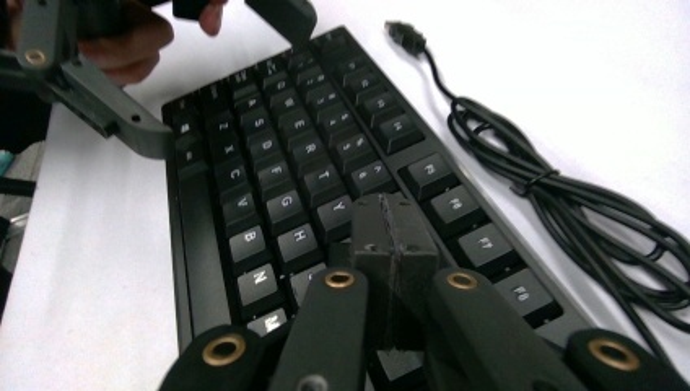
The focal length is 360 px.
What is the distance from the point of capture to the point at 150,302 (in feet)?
0.517

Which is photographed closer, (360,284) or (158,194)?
(360,284)

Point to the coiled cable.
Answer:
(568,202)

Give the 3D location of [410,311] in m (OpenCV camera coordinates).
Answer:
(0.014, 0.025, 0.076)

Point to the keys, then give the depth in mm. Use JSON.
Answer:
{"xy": [285, 202], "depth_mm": 151}

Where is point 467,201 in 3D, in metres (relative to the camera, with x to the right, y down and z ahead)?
(0.046, 0.002, 0.132)

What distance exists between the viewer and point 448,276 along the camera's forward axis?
71mm

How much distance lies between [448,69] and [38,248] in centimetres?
25.2

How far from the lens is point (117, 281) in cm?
16.8

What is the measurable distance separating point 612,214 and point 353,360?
5.05 inches

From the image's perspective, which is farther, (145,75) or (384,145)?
(145,75)

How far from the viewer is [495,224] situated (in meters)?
0.126

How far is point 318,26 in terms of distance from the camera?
0.269 metres

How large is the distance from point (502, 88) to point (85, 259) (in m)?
0.238

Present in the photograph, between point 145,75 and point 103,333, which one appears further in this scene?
point 145,75

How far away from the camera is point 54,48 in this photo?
0.121 metres

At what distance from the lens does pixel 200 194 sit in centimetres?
16.7

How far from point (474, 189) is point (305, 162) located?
0.243 ft

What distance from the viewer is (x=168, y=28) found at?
0.648 ft
